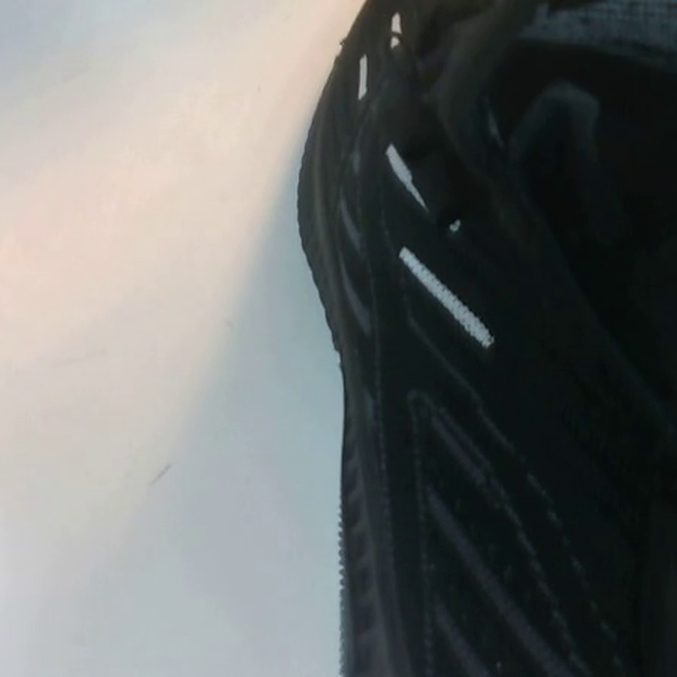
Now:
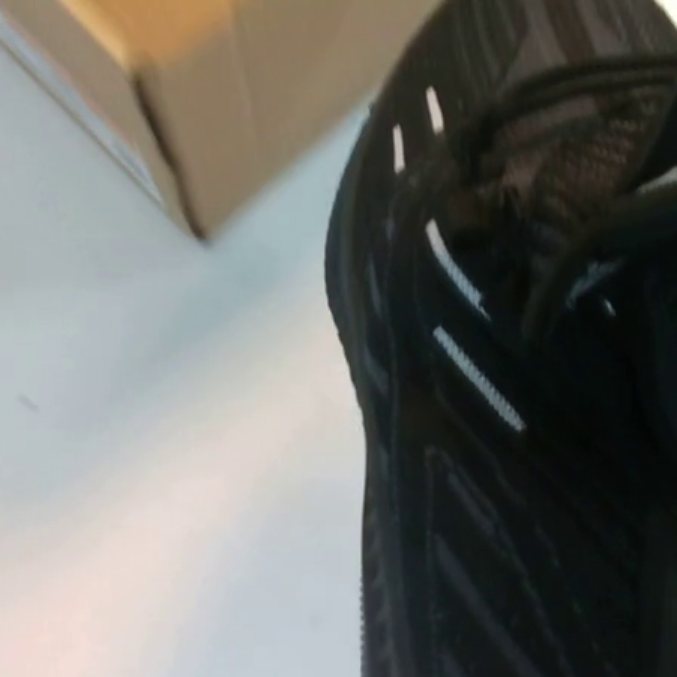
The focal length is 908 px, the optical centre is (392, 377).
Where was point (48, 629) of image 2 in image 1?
out of view
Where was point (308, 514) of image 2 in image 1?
[180, 315]
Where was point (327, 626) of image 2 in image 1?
[195, 480]
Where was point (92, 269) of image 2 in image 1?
out of view
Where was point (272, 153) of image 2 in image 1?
out of view
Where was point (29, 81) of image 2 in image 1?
out of view
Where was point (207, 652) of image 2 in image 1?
[5, 501]
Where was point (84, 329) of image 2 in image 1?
out of view
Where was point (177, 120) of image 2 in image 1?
out of view
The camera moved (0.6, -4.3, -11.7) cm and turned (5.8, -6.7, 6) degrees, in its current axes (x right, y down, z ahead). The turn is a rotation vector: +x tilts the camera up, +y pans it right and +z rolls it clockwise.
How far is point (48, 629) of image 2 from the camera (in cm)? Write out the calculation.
Same point in image 1: out of view, so can't triangulate
Depth ~ 35.5 cm
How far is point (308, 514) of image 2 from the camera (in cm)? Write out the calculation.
Same point in image 1: (180, 315)
Lens distortion: small
With the camera's turn undone = (180, 315) rotated by (-5.8, 6.7, -6) degrees = (289, 424)
Parallax in y = 424 - 514 = -90 px
Pixels from centre = 424 - 377 = 47 px
Depth = (focal length * move down - pixels from centre * move ahead) / parallax = (908 * (-4.3) - 47 * (-11.7)) / (-90) = (-3904.4 - (-549.9)) / (-90) = -3354.5 / (-90) = 37.3 cm
